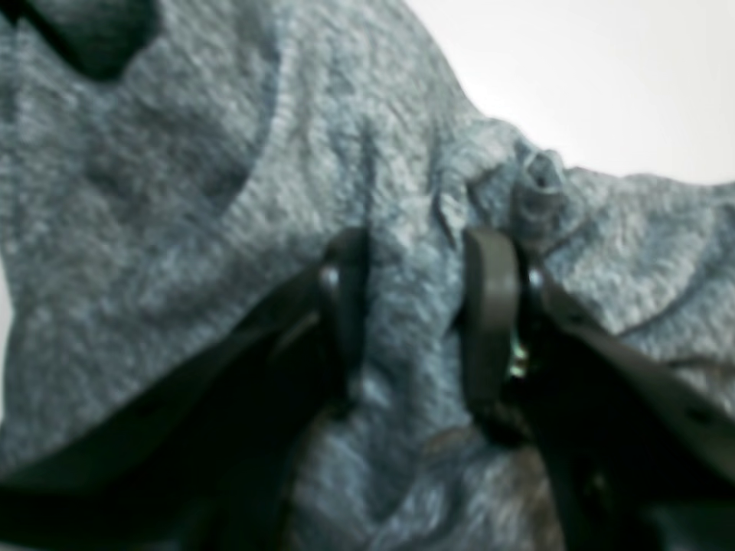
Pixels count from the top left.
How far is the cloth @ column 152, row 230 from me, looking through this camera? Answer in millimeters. 126 millimeters
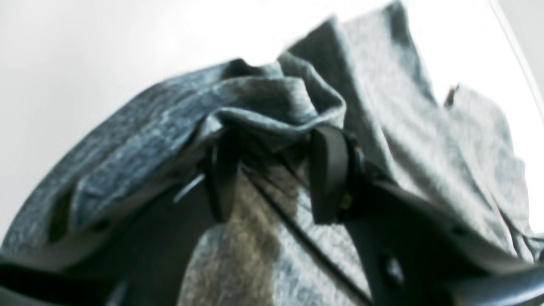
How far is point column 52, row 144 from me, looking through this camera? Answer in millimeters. 88 millimeters
